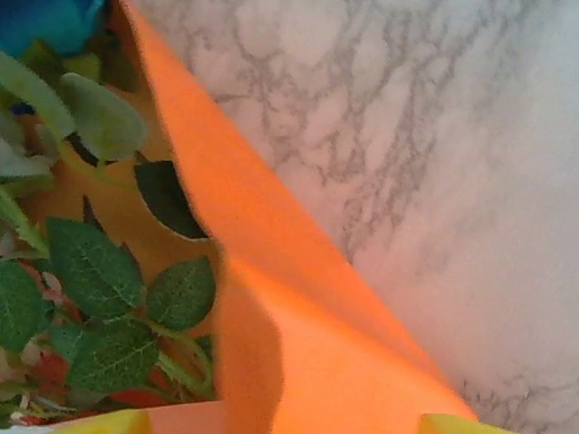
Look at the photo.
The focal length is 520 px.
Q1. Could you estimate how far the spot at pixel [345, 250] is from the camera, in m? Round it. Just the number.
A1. 0.22

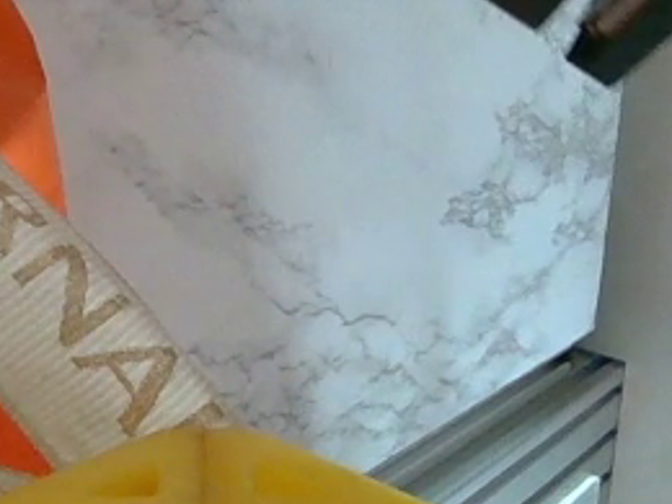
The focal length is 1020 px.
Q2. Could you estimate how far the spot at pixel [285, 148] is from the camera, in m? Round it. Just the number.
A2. 0.34

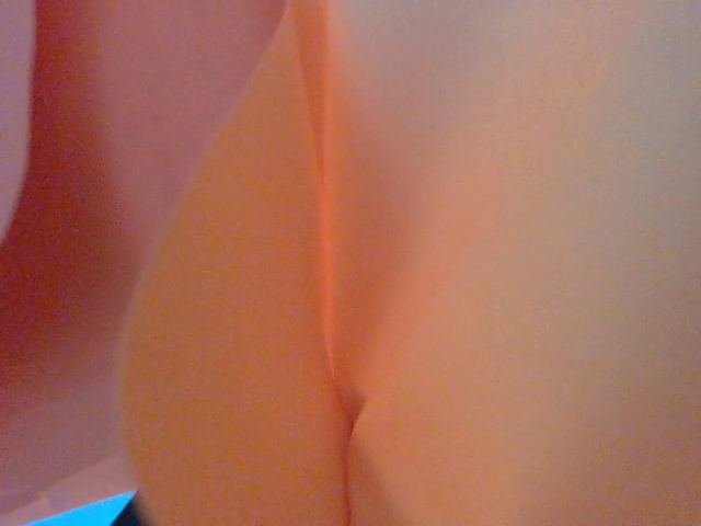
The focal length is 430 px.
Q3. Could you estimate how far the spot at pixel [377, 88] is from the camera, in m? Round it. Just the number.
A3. 0.11

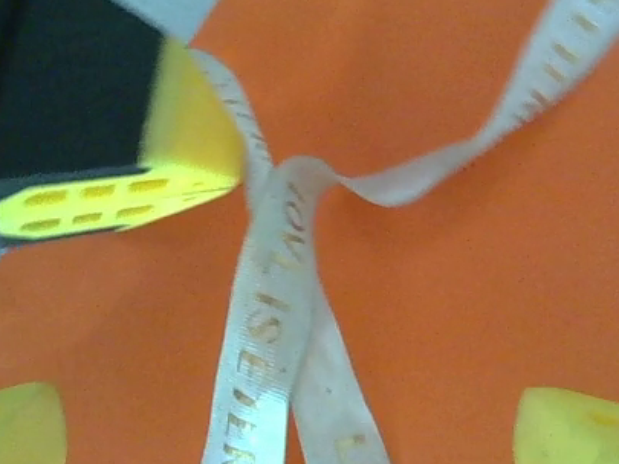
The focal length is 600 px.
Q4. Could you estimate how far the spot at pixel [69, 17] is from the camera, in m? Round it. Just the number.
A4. 0.13

